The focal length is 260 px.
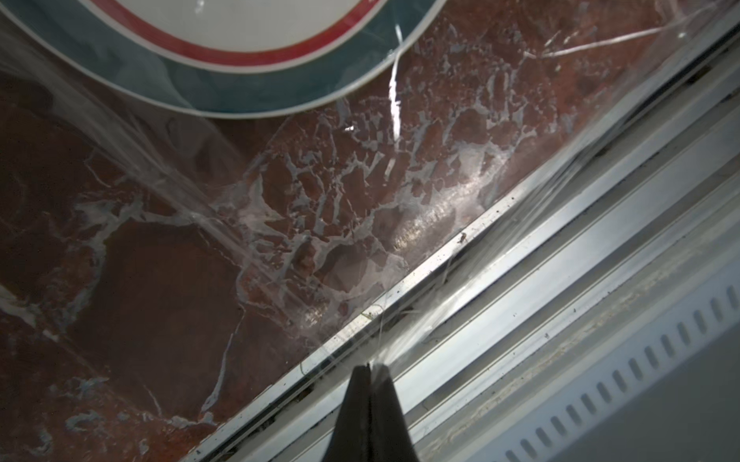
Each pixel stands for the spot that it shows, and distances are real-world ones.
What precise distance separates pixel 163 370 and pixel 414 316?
128 millimetres

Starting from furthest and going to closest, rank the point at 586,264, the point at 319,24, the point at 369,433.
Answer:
1. the point at 586,264
2. the point at 319,24
3. the point at 369,433

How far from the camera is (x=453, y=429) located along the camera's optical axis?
6.04 inches

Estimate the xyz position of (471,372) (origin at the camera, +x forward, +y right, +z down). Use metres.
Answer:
(0.150, 0.057, 0.075)

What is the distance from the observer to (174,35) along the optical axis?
0.096 meters

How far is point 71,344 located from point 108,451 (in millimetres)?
59

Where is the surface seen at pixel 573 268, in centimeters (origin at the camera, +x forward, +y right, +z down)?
(14.1, 10.8, 1.8)

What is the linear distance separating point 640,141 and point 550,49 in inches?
2.56

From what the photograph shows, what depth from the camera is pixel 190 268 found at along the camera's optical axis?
4.78 inches

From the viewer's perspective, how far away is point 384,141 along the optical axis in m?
0.118

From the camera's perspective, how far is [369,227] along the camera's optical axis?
0.126 m

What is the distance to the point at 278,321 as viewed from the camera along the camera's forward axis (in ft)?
0.429

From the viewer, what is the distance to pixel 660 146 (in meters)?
0.131

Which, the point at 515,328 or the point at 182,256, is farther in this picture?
the point at 515,328

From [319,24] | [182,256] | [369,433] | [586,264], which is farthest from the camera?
[586,264]

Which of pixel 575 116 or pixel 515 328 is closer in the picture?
pixel 575 116

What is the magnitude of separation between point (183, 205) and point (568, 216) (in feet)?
0.603

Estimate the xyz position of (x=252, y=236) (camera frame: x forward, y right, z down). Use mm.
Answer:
(121, -54, 3)

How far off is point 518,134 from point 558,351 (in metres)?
0.115

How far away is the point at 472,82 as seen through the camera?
11.7 cm

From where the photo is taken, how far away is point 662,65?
0.406 ft

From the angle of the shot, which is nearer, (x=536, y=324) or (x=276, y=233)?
(x=276, y=233)

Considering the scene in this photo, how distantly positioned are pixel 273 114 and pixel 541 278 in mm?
149
